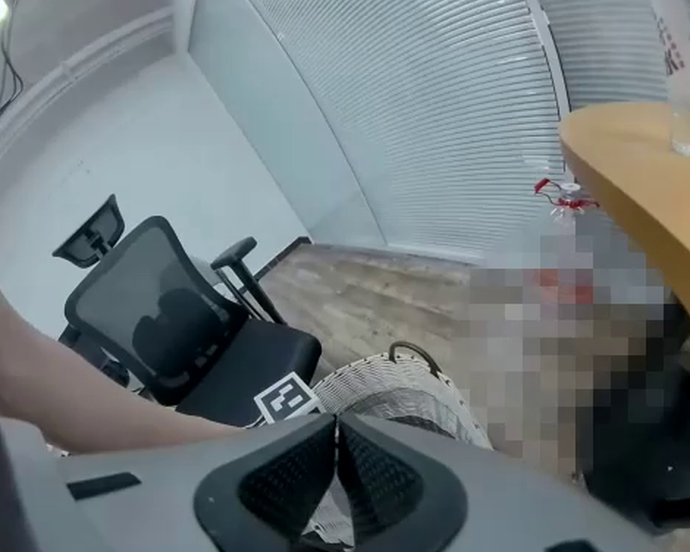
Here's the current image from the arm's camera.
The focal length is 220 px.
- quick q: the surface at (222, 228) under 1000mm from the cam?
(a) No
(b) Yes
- a
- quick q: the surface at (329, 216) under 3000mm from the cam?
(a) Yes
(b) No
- a
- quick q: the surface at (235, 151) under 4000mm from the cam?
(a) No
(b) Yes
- b
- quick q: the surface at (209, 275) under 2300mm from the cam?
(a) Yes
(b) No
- a
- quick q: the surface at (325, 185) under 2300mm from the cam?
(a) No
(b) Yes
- b
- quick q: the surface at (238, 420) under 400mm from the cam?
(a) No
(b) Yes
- a
